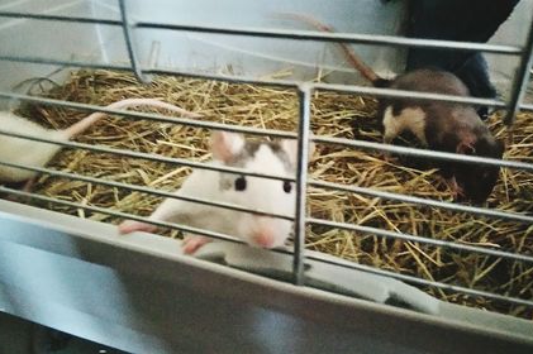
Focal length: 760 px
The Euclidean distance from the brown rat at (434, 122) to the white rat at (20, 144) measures 32 cm.
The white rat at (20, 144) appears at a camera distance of 57 cm.
